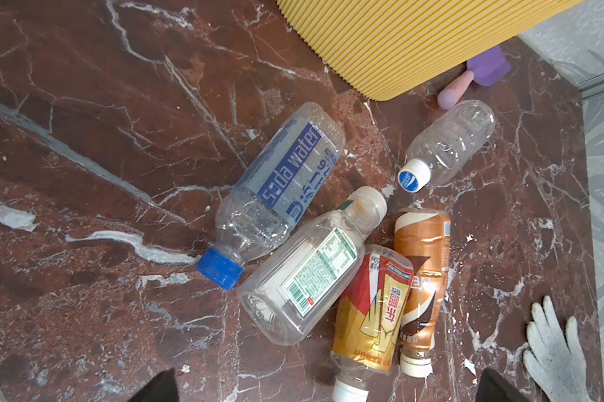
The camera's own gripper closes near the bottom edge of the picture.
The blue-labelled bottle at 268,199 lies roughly 6.8 inches from the fingertips.
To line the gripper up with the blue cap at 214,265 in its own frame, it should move 3.2 inches to the left and 2.3 inches down.
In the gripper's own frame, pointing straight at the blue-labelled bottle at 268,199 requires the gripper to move down.
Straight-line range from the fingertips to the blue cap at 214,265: 6.6 inches.
